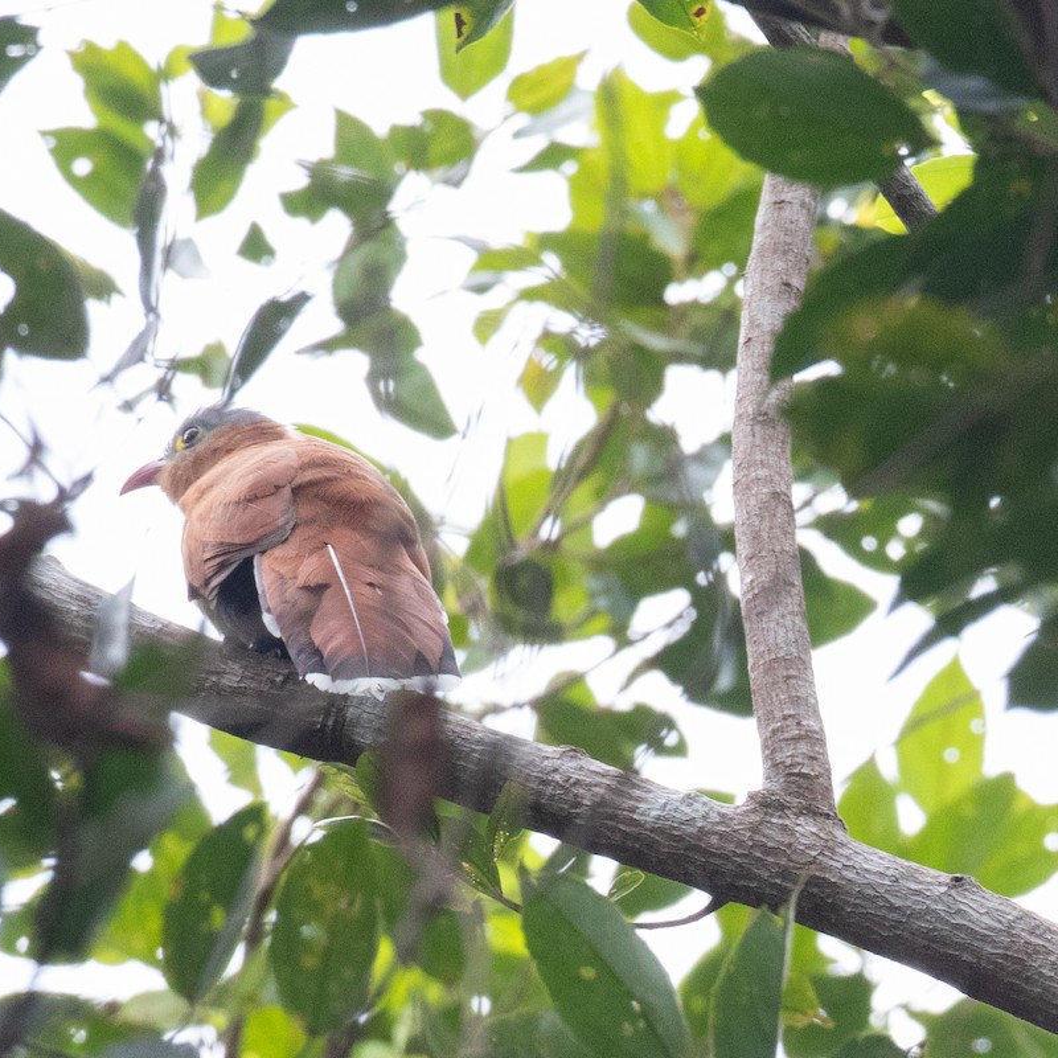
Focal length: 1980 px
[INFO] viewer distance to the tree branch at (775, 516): 102.0cm
